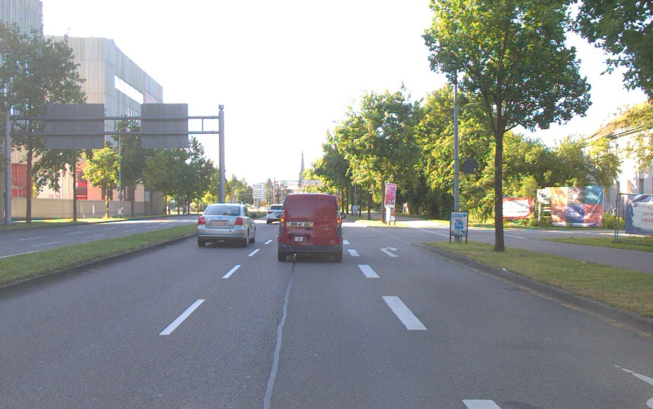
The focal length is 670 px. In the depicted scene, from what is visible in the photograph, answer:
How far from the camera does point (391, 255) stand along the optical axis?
68.7 feet

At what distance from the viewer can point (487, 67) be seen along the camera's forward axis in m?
19.0

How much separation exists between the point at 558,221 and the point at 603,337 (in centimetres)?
3901

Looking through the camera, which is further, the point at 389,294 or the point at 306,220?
the point at 306,220

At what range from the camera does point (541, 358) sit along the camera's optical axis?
6.88 m

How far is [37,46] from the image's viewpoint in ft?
154

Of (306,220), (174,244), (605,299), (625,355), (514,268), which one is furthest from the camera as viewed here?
(174,244)

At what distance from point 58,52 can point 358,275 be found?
43.0m

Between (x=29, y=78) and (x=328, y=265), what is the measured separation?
41.3 metres

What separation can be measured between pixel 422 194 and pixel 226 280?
53505 millimetres

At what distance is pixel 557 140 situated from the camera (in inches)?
1965

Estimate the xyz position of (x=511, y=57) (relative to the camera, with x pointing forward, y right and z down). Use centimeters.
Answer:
(1860, 514, -389)

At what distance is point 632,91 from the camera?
10820mm

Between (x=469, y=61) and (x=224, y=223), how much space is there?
9.19m

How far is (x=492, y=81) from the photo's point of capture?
1897 centimetres

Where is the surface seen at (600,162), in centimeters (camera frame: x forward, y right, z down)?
(5033, 2060, -297)

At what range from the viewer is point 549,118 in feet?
63.0

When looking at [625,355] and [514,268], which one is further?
[514,268]

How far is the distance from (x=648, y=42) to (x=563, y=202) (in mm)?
36561

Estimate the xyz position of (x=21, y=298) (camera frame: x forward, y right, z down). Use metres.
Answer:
(10.71, -4.87, 1.43)

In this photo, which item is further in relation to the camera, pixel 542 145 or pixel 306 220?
pixel 542 145

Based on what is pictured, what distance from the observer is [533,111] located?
61.9 feet

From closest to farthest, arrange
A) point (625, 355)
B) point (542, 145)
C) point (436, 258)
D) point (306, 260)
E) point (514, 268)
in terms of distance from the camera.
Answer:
point (625, 355) < point (514, 268) < point (306, 260) < point (436, 258) < point (542, 145)
